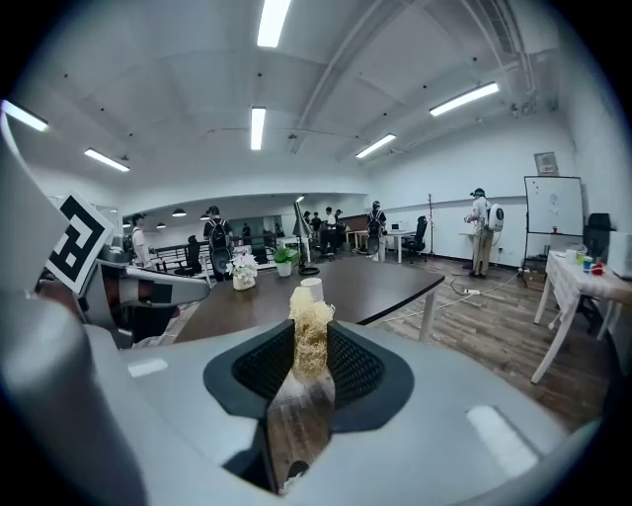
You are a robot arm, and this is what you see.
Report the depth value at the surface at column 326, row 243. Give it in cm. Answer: 441.1 cm
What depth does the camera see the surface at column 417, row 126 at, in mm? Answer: 2436 mm
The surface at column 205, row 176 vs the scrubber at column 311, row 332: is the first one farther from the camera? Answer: yes
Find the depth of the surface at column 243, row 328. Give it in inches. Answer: 16.6 in
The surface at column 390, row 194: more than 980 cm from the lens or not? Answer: no
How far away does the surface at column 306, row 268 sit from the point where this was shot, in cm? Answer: 108.0 cm
